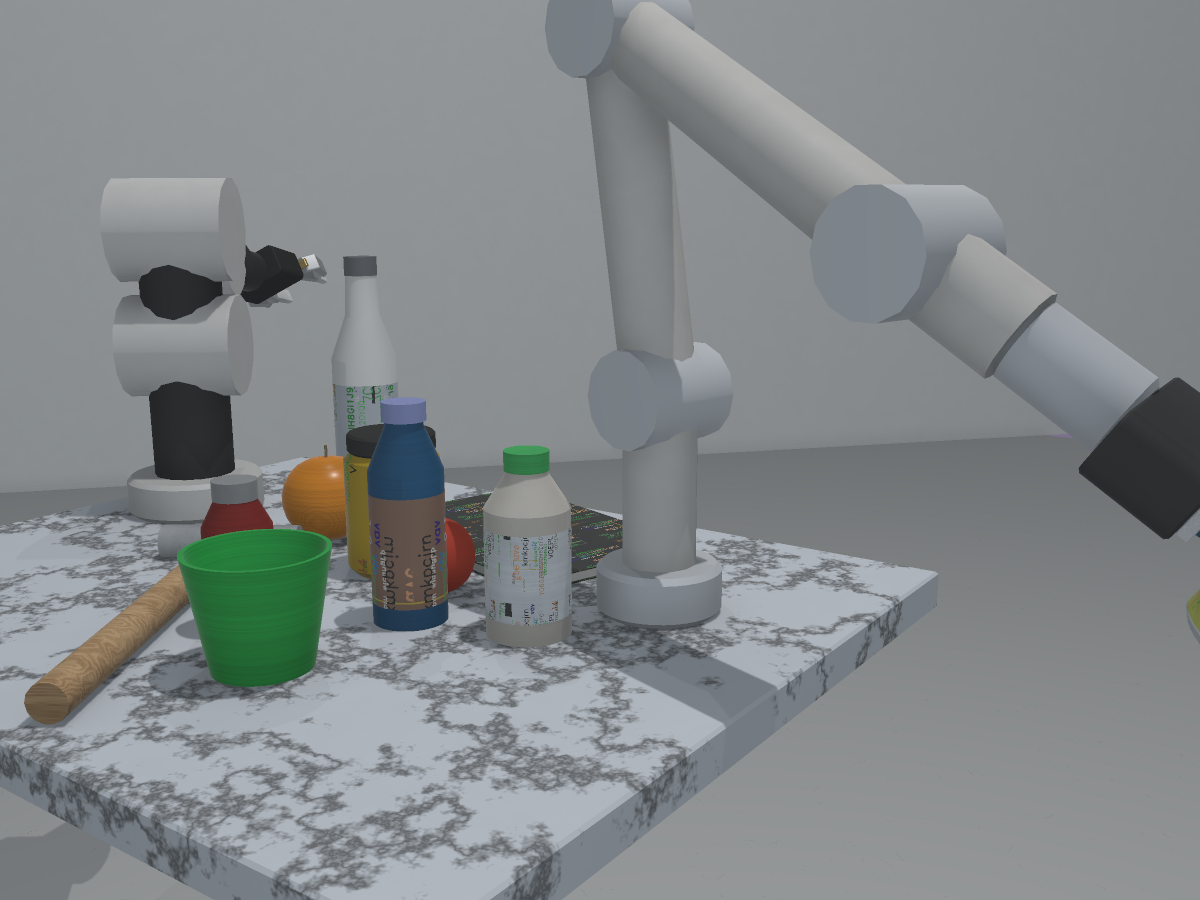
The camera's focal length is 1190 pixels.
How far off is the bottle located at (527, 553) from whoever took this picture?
75.5 cm
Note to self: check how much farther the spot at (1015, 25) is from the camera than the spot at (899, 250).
409.4 cm
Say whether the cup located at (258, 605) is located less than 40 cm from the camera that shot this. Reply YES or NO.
NO
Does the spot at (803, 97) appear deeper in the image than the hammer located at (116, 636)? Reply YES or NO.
YES
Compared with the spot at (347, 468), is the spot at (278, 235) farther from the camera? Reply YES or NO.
YES
